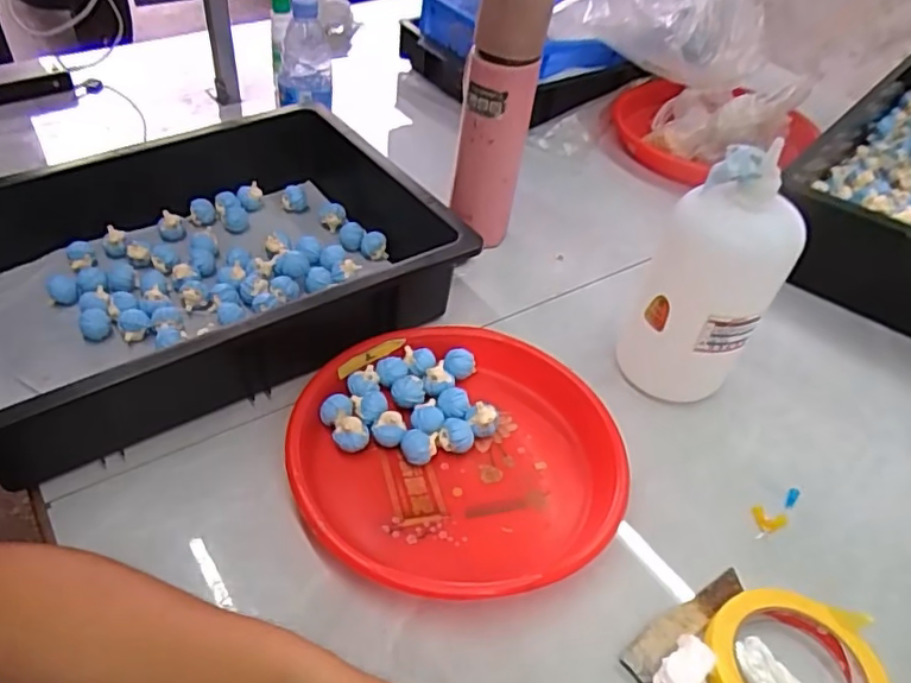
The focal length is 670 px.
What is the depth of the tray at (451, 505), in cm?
52.8
